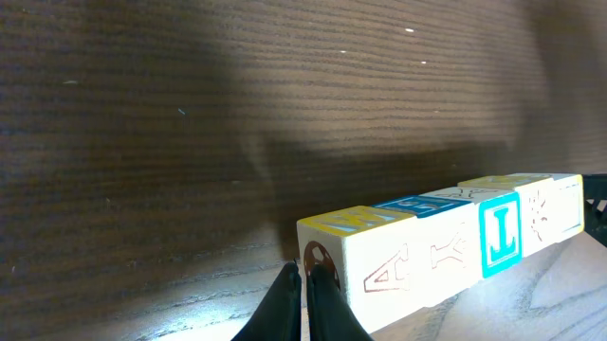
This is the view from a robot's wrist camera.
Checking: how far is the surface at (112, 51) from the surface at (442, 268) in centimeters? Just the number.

12.8

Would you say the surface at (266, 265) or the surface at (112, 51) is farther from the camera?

surface at (266, 265)

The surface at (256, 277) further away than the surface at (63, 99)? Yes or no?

Yes

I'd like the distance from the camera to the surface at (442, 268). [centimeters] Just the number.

10.3

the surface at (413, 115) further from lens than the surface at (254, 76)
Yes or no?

Yes

